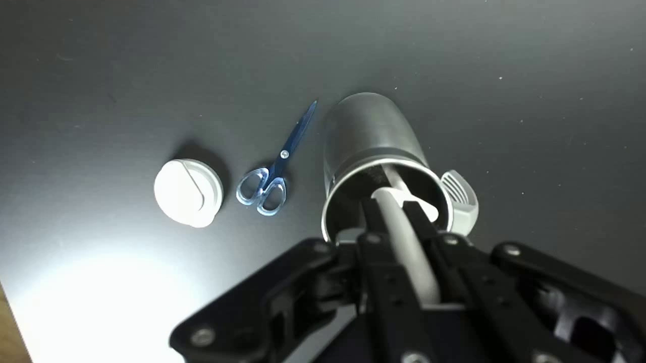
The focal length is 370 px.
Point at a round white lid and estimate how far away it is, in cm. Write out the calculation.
Location: (189, 192)
Endpoints: (156, 175), (219, 207)
Apparent size = √((219 − 156)² + (207 − 175)²) = 71 px
Physical size ≈ 8.7 cm
Depth = focal length × physical size ÷ apparent size = 370 × 8.7 ÷ 71 = 45.3 cm
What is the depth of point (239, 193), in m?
0.485
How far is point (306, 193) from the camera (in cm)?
48.7
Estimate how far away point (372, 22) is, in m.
0.417
